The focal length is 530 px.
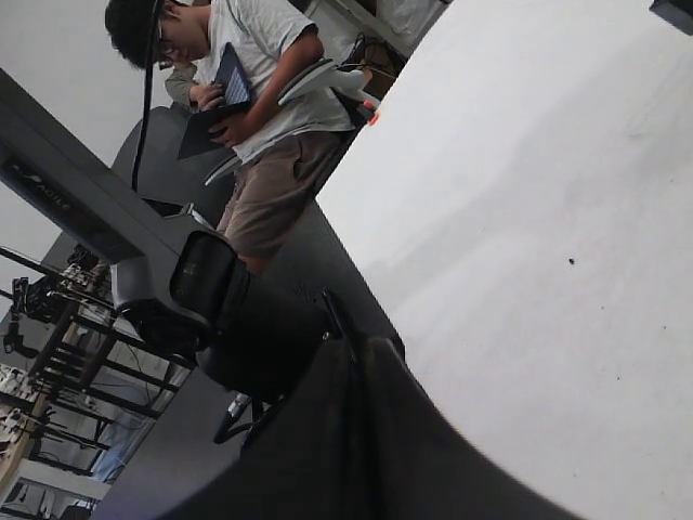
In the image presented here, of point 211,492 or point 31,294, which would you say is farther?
point 31,294

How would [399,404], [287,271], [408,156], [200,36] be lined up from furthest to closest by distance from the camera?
[200,36] → [287,271] → [408,156] → [399,404]

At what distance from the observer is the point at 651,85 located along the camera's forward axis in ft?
1.06

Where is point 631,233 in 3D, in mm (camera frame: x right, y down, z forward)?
(142, -1, 281)

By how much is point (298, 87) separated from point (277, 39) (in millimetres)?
122

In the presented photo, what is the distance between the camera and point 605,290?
276mm

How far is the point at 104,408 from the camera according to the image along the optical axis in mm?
2811

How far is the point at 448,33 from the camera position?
62.2 cm

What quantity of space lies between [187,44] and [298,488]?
1.54 m

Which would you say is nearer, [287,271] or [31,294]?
[287,271]

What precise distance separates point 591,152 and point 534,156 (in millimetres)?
48

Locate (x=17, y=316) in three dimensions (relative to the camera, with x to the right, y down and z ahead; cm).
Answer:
(-116.0, 27.7, 181.3)

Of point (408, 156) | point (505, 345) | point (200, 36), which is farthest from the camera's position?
point (200, 36)

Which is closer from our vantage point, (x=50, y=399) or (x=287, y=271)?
(x=287, y=271)

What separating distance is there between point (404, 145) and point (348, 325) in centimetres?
21.1

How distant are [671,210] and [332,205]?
41.5cm

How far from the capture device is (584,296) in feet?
0.93

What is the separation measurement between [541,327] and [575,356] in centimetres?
2.9

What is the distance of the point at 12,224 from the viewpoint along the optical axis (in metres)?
2.61

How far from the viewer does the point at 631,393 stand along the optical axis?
0.780 ft

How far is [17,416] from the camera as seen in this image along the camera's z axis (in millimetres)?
1751

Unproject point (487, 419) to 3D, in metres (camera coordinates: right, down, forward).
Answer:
(0.070, 0.101, 0.293)

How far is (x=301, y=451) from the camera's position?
0.254ft
